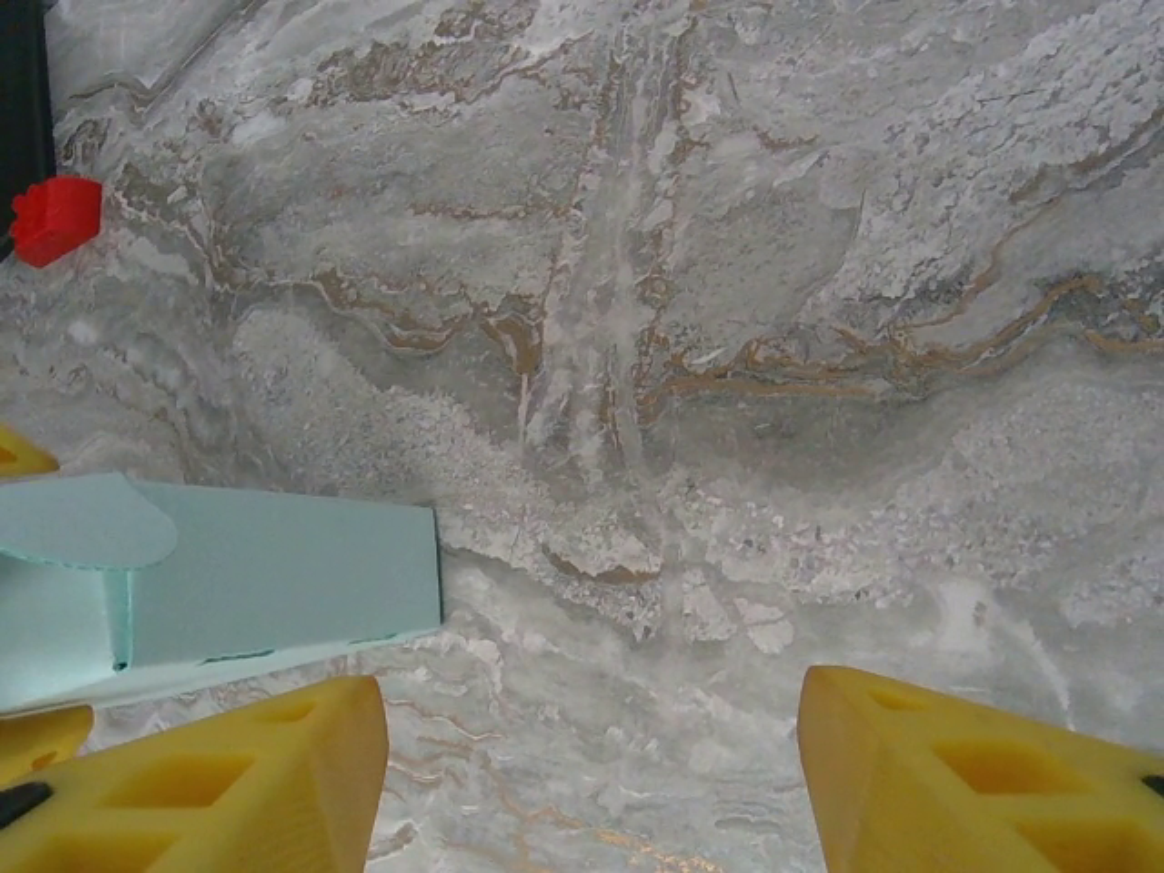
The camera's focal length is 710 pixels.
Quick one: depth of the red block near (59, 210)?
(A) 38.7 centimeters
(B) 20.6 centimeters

A

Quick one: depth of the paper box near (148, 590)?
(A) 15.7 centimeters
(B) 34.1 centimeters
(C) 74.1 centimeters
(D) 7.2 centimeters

A

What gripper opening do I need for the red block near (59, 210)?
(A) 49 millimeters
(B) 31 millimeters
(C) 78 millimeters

A

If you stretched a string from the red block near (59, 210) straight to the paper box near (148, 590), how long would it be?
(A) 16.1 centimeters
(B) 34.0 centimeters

B

